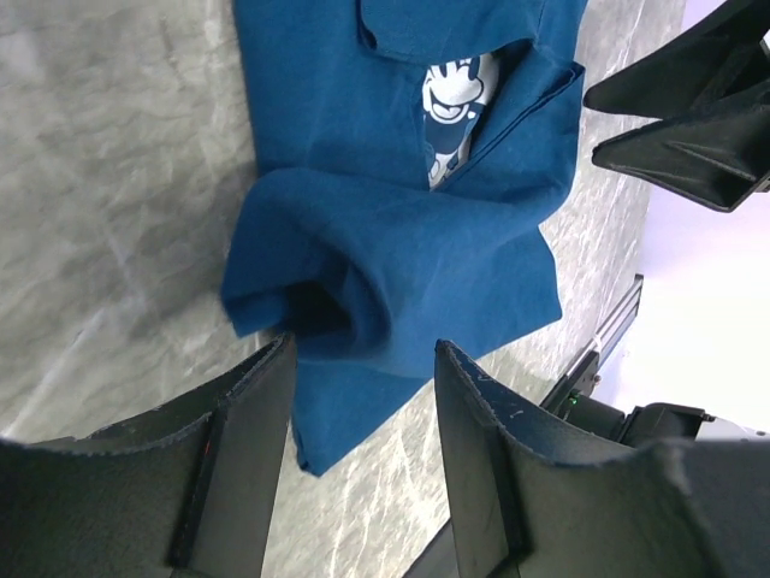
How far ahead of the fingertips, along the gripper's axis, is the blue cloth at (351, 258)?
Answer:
1.7cm.
